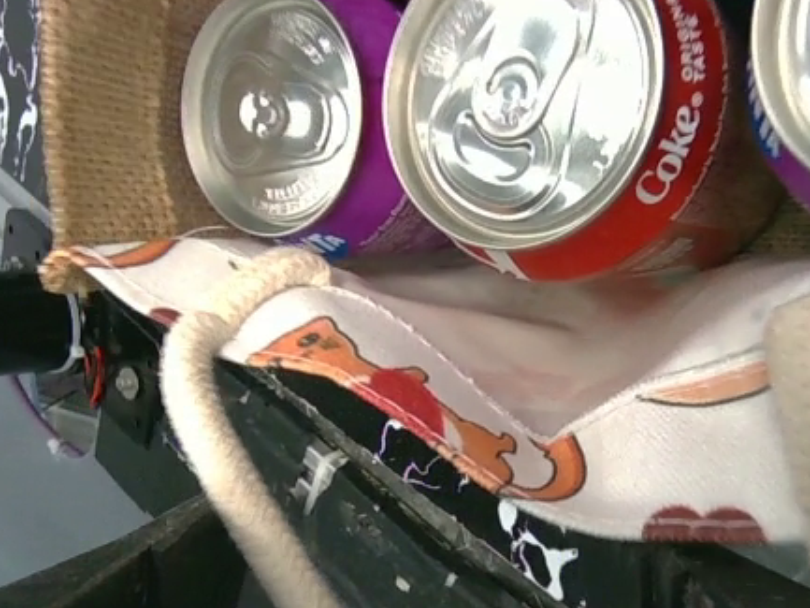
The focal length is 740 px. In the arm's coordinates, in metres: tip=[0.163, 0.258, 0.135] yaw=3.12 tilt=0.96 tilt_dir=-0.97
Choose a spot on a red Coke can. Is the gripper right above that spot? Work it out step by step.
Red Coke can: pixel (547, 98)
Where the gripper would land: (414, 495)
Error right in the image: about 0.029 m
Error up in the image: about 0.073 m
Image right, in the arm's axes = (cos(yaw), sin(yaw)) = (cos(3.12), sin(3.12)) = (-1.000, 0.022)
Image up, in the arm's axes = (-sin(yaw), cos(yaw)) = (-0.022, -1.000)
Move = error right * image right + error up * image up = 0.029 * (-1.000, 0.022) + 0.073 * (-0.022, -1.000) = (-0.031, -0.072) m
New position = tip + move = (0.163, 0.258) + (-0.031, -0.072) = (0.132, 0.186) m
Distance to move = sqrt((-0.031)^2 + (-0.072)^2) = 0.078 m
Lined up (within 0.02 m)? 0.078 >= 0.02, so no
